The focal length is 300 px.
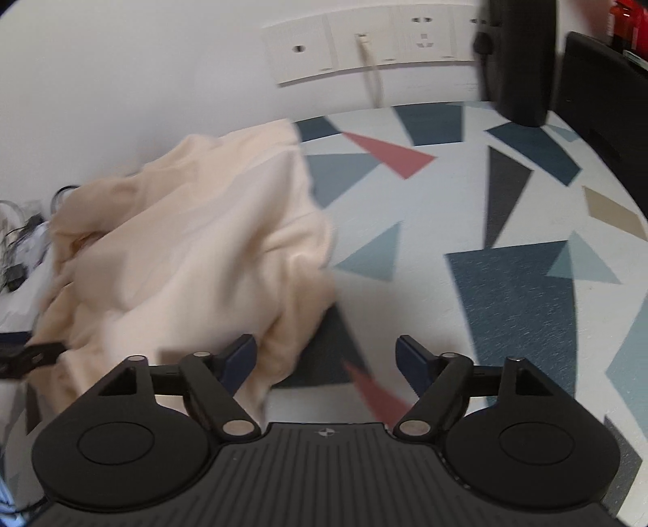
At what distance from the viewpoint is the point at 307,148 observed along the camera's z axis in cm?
35.1

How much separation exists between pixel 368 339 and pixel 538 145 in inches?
12.24

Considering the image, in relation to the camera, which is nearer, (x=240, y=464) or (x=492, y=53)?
(x=240, y=464)

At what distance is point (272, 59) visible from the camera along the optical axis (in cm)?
33.7

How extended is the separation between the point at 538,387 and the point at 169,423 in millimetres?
96

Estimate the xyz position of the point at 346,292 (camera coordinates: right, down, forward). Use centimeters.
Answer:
(1.4, 1.8, 21.8)

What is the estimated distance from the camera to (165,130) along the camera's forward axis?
1.357 ft

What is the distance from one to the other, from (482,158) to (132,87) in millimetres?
513

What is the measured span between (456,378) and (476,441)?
0.094 ft

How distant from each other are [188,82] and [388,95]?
29.9 centimetres

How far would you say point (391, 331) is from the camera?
0.633ft

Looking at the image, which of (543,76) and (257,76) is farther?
(257,76)

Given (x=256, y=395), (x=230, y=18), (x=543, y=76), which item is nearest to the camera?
(x=256, y=395)

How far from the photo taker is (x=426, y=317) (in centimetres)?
19.3

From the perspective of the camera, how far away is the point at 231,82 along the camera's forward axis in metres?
0.362

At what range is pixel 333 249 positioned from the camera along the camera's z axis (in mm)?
246

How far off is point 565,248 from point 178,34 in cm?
52.4

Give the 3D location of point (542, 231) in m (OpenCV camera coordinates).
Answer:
(0.185, -0.031, 0.209)

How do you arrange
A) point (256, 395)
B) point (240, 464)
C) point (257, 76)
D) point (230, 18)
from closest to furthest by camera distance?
point (240, 464), point (256, 395), point (230, 18), point (257, 76)

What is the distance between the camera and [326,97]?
1.264 ft

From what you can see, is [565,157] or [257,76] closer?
[565,157]

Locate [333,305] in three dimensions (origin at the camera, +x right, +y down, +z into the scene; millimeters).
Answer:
(4, 27, 214)

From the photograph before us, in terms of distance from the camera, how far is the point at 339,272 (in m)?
0.231
